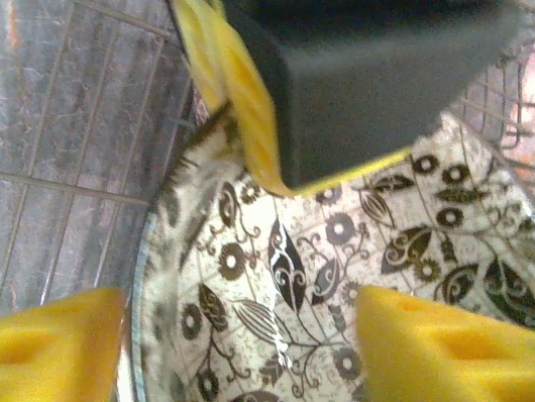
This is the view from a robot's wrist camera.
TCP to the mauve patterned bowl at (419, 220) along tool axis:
1.5 inches
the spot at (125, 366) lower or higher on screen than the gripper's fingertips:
lower
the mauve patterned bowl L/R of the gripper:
right
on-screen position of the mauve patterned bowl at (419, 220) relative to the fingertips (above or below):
above
